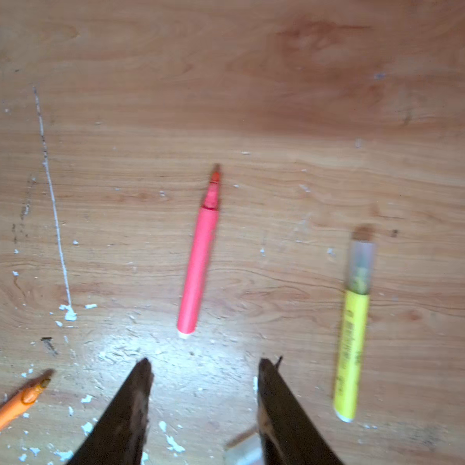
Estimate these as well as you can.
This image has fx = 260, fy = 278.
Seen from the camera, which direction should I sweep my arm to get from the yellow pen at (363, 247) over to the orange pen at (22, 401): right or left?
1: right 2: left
2: left
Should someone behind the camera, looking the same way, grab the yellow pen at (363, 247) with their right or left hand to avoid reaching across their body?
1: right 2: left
1: right
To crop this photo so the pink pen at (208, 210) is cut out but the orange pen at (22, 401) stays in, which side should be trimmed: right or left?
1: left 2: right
2: right
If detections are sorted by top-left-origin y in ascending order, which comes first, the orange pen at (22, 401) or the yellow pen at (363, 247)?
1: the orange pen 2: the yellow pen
2: the yellow pen
